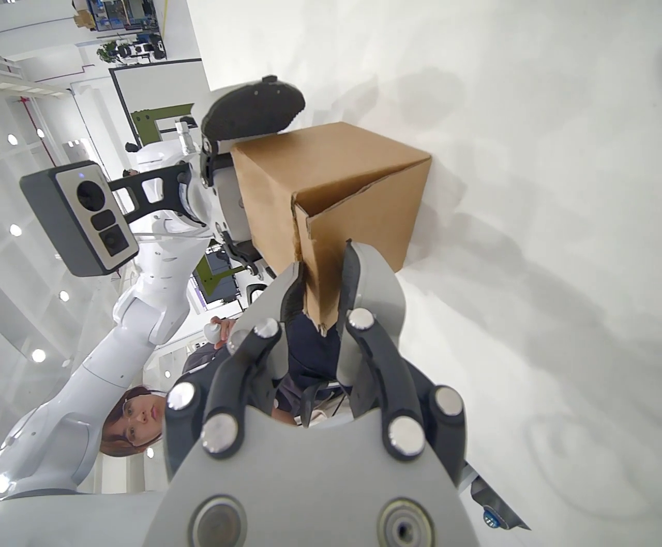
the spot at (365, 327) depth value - 8.0 cm
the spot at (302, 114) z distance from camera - 21.1 cm
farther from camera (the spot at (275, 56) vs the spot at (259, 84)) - The spot at (275, 56)
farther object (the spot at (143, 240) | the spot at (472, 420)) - The spot at (143, 240)
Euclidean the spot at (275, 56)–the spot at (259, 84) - 14.4 cm
